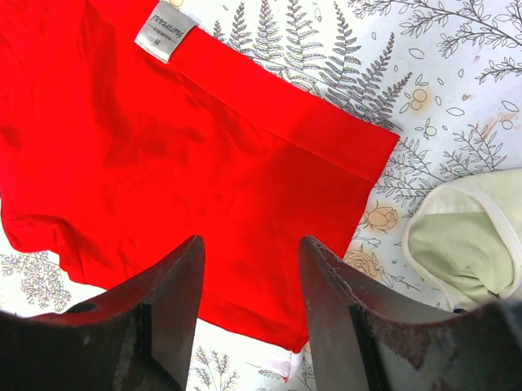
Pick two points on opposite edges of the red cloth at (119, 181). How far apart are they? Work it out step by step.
True size ≈ 21.1 cm
Endpoints: (69, 274), (202, 32)
Apparent size = √((202 - 69)² + (274 - 32)²) = 276 px
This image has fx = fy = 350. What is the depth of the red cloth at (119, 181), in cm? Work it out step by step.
Depth = focal length × true size / apparent size = 350 × 21.1 / 276 = 26.8 cm
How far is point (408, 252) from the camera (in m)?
0.231
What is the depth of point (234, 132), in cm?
24.8
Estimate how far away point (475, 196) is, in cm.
21.2
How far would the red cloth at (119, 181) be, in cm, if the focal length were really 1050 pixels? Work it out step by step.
Depth = focal length × true size / apparent size = 1050 × 21.1 / 276 = 80.3 cm
